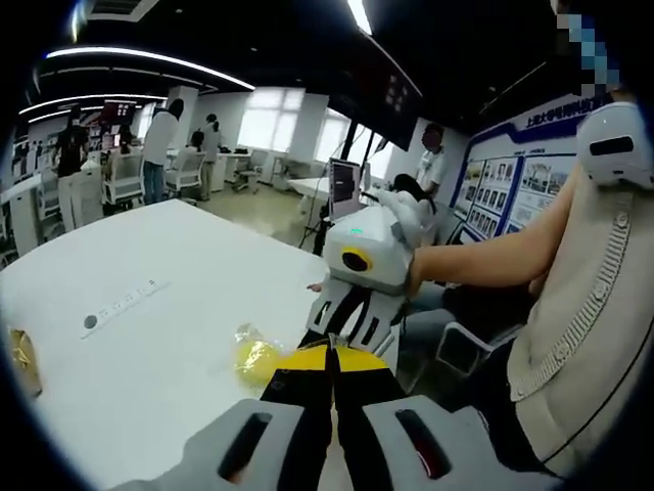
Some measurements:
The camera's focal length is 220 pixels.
The distance between the lens and point x=309, y=273 is 0.7 m.
From point x=418, y=270 to point x=237, y=157 it is 4.8 m.
The distance from the camera to point x=461, y=149 is 3.6 m.
From the look of it, point x=299, y=108 is 4.3 m from the camera.
Looking at point x=287, y=278 and point x=271, y=90, the one further back is point x=271, y=90.
Comparing point x=418, y=270 and point x=237, y=157, the more distant object is point x=237, y=157.
